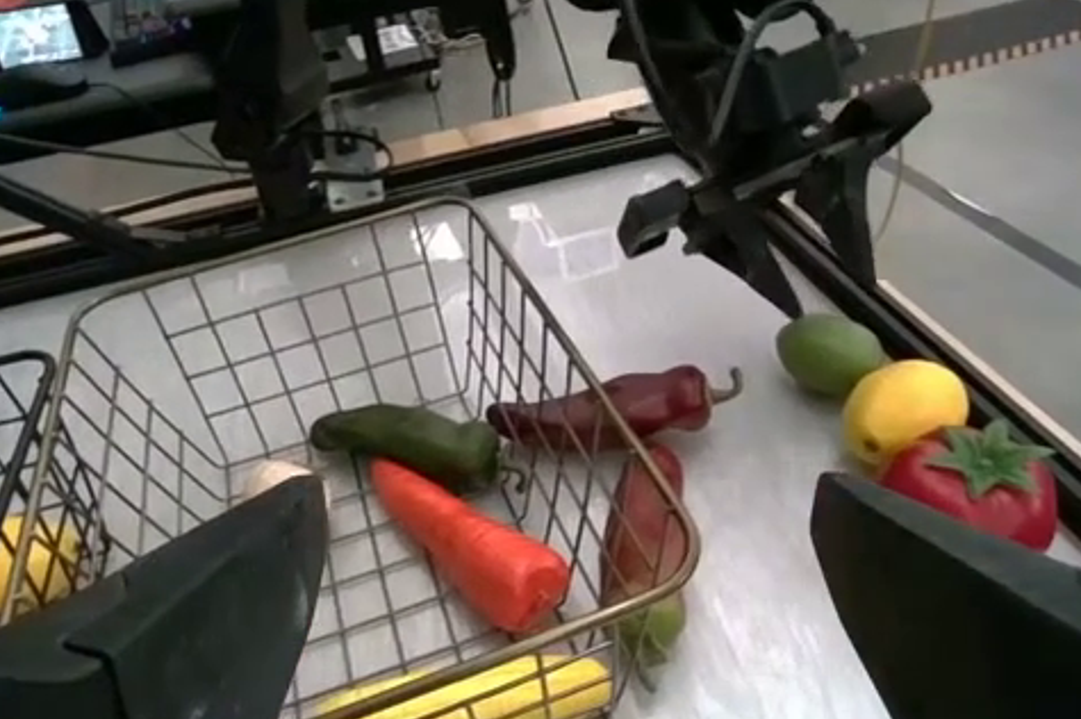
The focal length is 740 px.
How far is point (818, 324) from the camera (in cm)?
42.8
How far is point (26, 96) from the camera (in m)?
0.897
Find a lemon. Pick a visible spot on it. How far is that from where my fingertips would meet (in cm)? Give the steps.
Where the fingertips would meet: at (574, 511), depth ≈ 10.9 cm
Lemon: at (911, 399), depth ≈ 36.3 cm
Forward = object depth − fingertip depth = 36.3 − 10.9 = 25.4 cm
Right of the fingertips ≈ 19.1 cm
Down from the fingertips ≈ -1.1 cm
Total distance = √(forward² + right² + down²) = √(25.4² + 19.1² + (-1.1)²) = 31.8 cm
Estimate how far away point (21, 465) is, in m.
0.302
